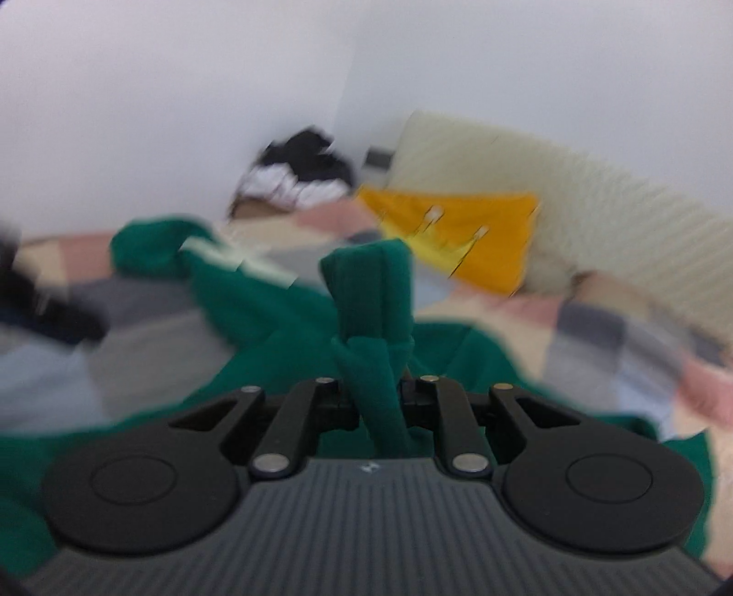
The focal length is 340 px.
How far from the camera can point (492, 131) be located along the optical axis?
1045mm

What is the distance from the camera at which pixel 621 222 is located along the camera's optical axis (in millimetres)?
826

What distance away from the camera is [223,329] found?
382 mm

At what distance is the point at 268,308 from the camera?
1.279ft

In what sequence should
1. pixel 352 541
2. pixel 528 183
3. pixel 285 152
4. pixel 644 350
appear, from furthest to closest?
pixel 285 152
pixel 528 183
pixel 644 350
pixel 352 541

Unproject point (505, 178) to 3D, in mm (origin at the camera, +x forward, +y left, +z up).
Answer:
(1023, -429, 343)

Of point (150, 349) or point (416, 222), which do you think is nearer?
point (150, 349)

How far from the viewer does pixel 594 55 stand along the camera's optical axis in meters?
0.814

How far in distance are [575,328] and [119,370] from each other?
77.9cm

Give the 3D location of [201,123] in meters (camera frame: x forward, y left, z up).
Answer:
(1.050, 0.644, 0.595)

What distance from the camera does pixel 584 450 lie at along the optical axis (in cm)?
5.3

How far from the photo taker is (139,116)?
0.848 m

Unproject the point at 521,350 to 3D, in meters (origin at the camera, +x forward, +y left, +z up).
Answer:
(0.568, -0.267, -0.122)

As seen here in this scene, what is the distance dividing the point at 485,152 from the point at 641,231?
0.585 metres

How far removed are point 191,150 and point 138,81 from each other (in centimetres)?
35.4

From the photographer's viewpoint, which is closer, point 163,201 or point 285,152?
point 163,201

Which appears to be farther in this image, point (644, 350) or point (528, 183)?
point (528, 183)

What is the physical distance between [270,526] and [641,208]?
1.151m

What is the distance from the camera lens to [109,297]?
36.1 cm

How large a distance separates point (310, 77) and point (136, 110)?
2.583ft

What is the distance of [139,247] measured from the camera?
1.500ft

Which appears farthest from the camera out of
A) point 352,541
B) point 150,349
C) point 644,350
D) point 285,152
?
point 285,152

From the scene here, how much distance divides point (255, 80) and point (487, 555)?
4.809ft
